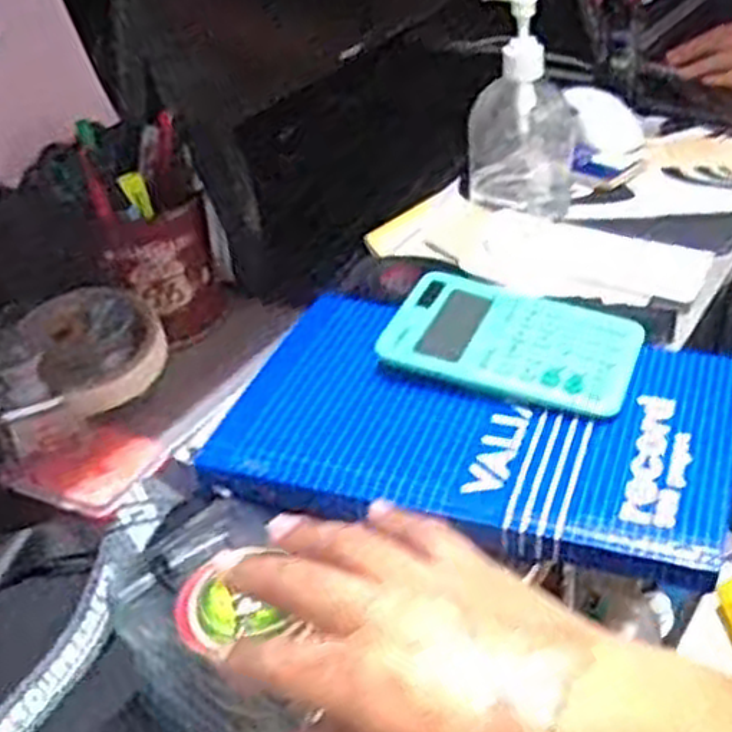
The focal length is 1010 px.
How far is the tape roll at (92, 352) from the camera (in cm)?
60.4
